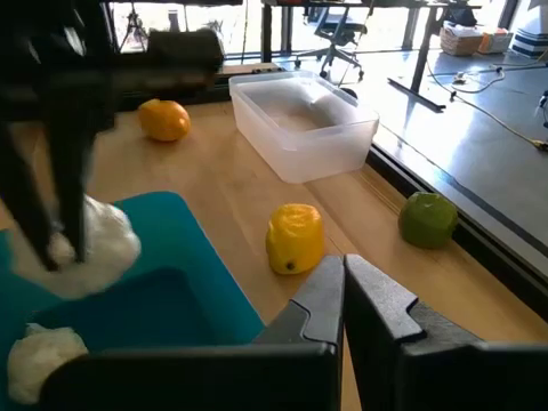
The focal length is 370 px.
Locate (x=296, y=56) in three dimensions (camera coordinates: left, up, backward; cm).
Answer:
(-21.9, 141.2, -349.7)

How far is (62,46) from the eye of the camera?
166mm

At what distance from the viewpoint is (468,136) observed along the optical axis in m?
2.527

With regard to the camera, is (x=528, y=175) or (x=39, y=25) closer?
(x=39, y=25)

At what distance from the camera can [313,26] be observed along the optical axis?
3.324 metres

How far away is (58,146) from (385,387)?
160 millimetres

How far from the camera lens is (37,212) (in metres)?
0.163

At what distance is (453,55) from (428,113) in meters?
1.828

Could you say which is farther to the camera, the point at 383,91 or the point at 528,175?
the point at 383,91

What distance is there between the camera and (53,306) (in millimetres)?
270

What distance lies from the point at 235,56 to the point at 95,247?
3.640 meters

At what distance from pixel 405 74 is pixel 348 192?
11.477 ft

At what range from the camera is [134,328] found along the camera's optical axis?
10.29 inches

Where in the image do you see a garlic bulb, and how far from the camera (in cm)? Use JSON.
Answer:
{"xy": [90, 257], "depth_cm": 18.3}

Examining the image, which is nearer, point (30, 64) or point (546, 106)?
point (30, 64)

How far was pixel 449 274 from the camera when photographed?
304 millimetres

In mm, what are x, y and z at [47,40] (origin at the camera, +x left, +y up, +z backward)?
(93, 69, -163)

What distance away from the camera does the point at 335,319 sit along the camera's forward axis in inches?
2.56
